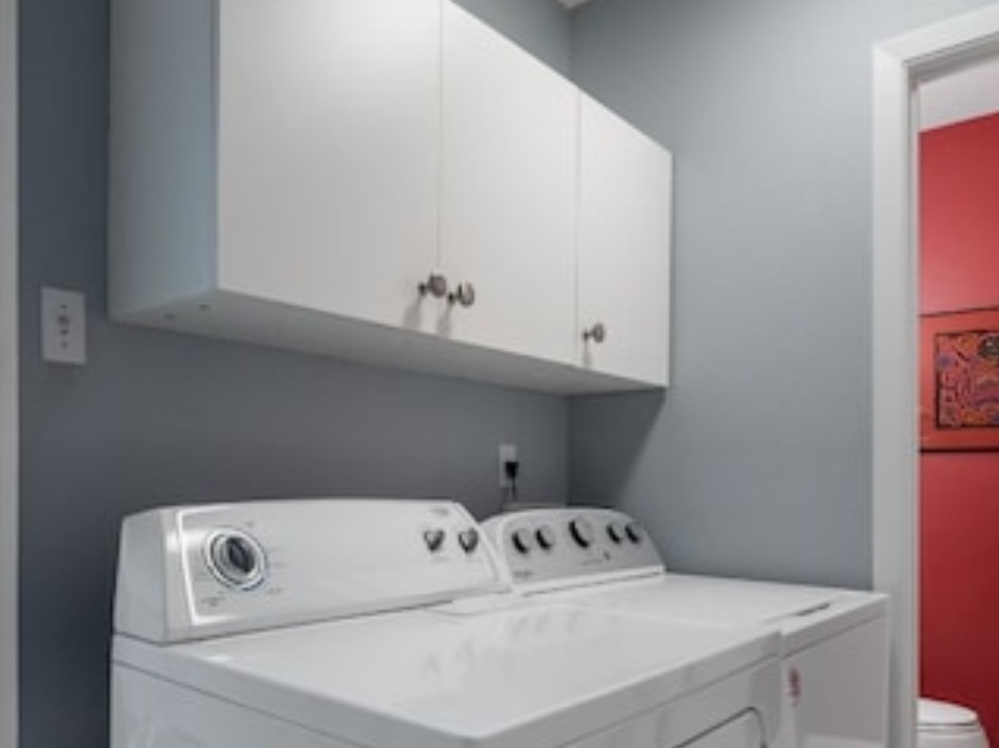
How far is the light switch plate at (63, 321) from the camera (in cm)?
131.3
